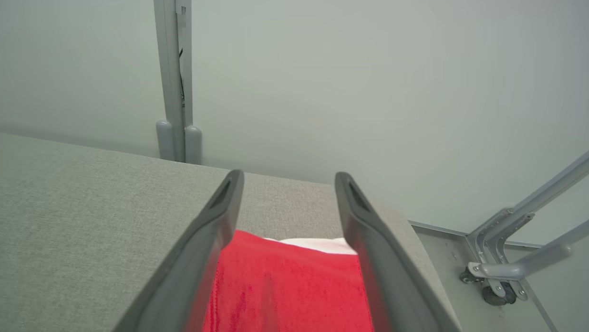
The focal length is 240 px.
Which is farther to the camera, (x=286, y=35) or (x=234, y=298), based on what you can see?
(x=286, y=35)

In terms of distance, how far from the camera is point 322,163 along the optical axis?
65.2cm

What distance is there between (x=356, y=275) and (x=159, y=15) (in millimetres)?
535

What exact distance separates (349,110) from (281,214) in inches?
13.44

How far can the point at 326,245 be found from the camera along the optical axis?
250 mm

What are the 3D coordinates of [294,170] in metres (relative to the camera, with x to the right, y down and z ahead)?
(-0.001, 0.011, 0.668)

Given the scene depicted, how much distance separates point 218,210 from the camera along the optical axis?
0.08 meters

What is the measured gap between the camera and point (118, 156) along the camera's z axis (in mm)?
320

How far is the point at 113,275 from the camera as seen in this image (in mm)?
200

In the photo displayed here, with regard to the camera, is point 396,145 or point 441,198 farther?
point 441,198

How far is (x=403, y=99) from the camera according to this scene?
52.6 cm

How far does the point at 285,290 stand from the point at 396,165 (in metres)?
0.55

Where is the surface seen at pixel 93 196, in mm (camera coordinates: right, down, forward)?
(-225, 34, 253)

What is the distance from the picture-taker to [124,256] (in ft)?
0.70

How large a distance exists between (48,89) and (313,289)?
0.71 metres

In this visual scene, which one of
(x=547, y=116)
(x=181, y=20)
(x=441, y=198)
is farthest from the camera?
(x=441, y=198)

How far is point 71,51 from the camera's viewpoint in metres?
0.45

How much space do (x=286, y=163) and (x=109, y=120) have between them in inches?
17.94

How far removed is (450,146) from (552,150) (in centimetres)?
29.0

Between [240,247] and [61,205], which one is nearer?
[240,247]

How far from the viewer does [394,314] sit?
0.183 ft

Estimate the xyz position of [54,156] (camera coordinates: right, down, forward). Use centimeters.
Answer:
(-31.1, -1.2, 28.7)

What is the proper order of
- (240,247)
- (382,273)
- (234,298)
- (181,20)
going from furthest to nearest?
(181,20)
(240,247)
(234,298)
(382,273)
